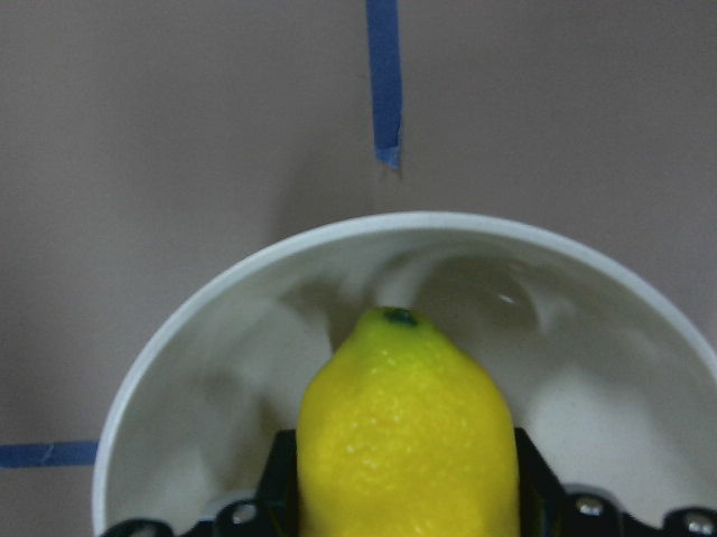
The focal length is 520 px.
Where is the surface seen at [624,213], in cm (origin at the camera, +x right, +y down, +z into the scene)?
(8.7, -1.8, 17.2)

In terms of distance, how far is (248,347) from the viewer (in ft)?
0.55

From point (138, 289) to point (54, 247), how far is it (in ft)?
0.11

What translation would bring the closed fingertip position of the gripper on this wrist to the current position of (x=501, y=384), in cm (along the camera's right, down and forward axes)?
(3.7, -1.7, 2.3)

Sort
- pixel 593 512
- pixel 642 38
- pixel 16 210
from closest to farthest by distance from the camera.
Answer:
1. pixel 593 512
2. pixel 642 38
3. pixel 16 210

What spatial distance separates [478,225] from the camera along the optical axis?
0.10 m

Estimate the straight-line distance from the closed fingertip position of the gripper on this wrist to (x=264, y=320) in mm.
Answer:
59

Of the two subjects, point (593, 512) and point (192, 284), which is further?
point (192, 284)

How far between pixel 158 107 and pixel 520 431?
0.500 feet

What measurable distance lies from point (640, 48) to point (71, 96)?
184 mm

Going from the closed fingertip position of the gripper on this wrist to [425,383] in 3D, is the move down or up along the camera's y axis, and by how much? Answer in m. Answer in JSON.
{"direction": "up", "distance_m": 0.030}

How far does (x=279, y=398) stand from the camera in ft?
0.59

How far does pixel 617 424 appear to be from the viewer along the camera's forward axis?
17.1 cm

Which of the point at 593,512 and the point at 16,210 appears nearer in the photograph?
the point at 593,512

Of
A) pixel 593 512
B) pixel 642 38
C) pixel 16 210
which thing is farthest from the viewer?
pixel 16 210

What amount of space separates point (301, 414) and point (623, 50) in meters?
0.15

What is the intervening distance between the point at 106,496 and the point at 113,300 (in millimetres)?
84

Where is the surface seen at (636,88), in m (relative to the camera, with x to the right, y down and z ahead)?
(0.087, -0.057, 0.164)

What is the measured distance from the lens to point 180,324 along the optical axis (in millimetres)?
110

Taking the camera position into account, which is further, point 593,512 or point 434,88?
point 434,88

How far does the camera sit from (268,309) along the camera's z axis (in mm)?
165

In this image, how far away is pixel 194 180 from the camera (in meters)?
0.18

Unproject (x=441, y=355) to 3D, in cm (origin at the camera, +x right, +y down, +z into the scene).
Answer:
(2.1, 2.2, 13.3)

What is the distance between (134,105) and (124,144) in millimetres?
13

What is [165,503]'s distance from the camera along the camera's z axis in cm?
13.8

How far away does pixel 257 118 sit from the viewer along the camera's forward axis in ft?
0.56

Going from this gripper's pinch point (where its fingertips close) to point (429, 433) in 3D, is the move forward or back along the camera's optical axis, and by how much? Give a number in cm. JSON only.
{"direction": "back", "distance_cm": 4.1}
